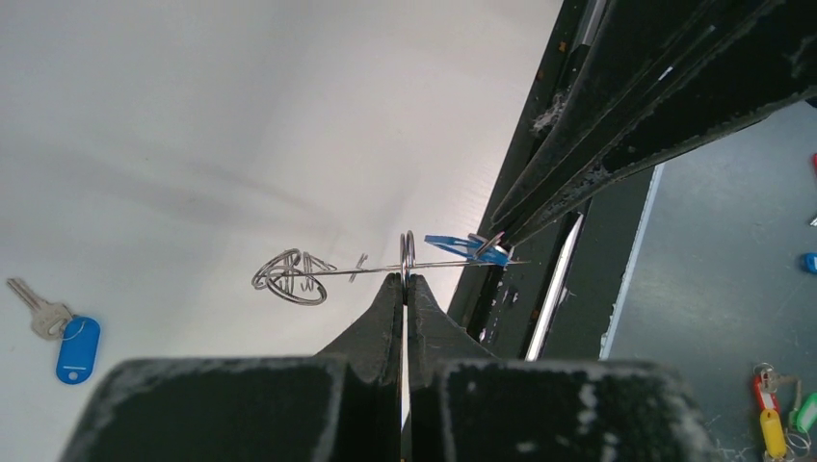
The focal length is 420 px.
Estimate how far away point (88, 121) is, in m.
0.317
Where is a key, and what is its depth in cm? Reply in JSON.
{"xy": [52, 315], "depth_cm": 29.7}
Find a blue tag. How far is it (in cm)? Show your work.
Position in the image: (80, 337)
Opposite edges: (71, 383), (86, 316)
Apparent size = sqrt((86 - 71)**2 + (383 - 316)**2) = 69 px
Real size ~ 4.8 cm
Distance from the camera = focal length * real size / apparent size = 420 * 4.8 / 69 = 29.2 cm
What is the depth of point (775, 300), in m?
0.440
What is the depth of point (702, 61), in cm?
7.0
